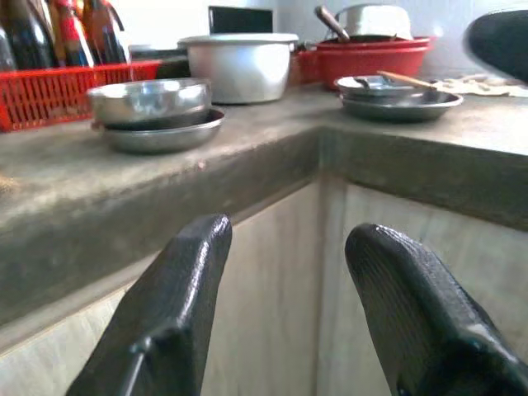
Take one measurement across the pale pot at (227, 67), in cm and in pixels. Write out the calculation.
Physical size ~ 20.1 cm
Opposite edges: (188, 67), (289, 69)
Apparent size = sqrt((289 - 188)**2 + (69 - 67)**2) = 101 px
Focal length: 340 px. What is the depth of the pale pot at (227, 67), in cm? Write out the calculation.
Distance from the camera = focal length * physical size / apparent size = 340 * 20.1 / 101 = 67.7 cm
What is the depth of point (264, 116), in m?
0.55
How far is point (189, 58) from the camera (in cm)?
66.3
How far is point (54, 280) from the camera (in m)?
0.27
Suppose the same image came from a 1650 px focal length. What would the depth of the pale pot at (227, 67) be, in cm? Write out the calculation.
Distance from the camera = focal length * physical size / apparent size = 1650 * 20.1 / 101 = 328.4 cm
